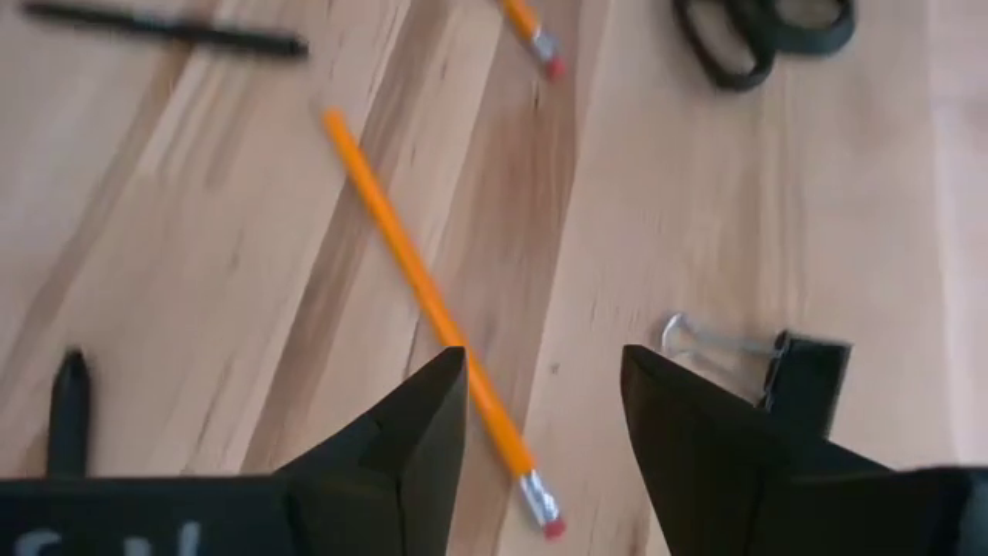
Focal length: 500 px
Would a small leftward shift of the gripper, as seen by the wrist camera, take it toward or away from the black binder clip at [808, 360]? Away from.
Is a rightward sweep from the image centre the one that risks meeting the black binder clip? Yes.
